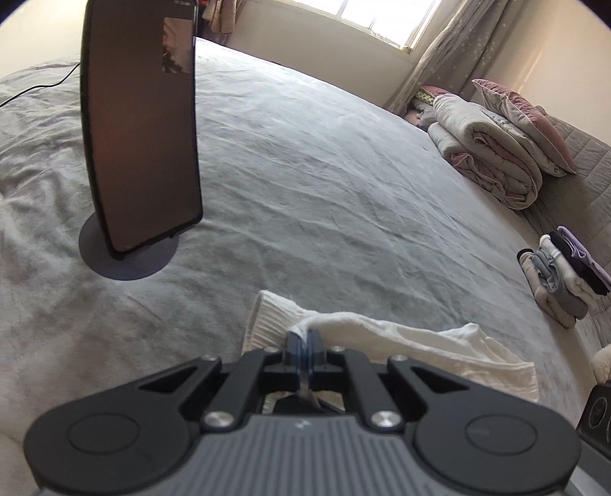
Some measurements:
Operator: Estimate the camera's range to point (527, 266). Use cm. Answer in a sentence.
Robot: Seen from the camera, point (527, 266) lies at a depth of 53.5 cm.
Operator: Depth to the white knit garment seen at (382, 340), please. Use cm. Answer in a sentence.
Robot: The scene depth at the white knit garment seen at (382, 340) is 19.9 cm.
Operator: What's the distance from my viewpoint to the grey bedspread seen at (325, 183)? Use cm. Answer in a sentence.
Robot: From the lens, the grey bedspread seen at (325, 183) is about 38.1 cm away.
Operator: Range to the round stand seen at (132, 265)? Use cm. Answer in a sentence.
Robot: From the viewpoint of this photo, the round stand seen at (132, 265) is 18.7 cm away.
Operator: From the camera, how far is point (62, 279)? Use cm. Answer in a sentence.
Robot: Point (62, 279) lies at roughly 14.7 cm from the camera.
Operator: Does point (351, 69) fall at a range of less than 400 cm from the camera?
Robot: yes
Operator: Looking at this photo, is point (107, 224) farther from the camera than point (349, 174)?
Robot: no
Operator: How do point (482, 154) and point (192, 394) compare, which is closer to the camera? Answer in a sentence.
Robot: Between point (482, 154) and point (192, 394), the one closer to the camera is point (192, 394).
